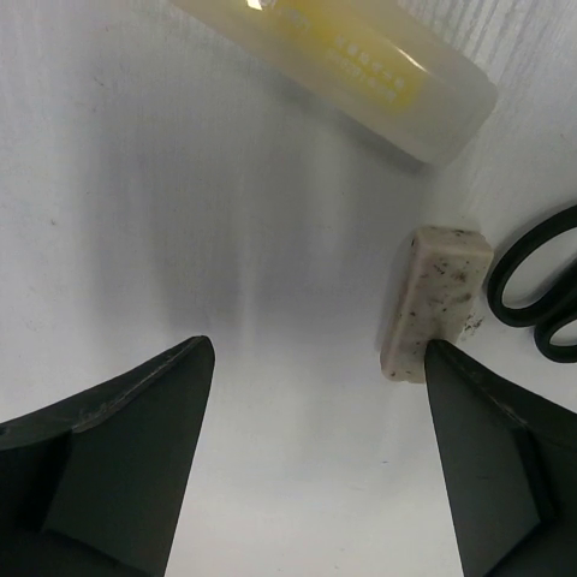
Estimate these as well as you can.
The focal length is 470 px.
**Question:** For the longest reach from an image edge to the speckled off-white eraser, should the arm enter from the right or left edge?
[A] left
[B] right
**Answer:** [A] left

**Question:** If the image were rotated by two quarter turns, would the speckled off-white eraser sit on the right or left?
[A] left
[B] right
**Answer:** [A] left

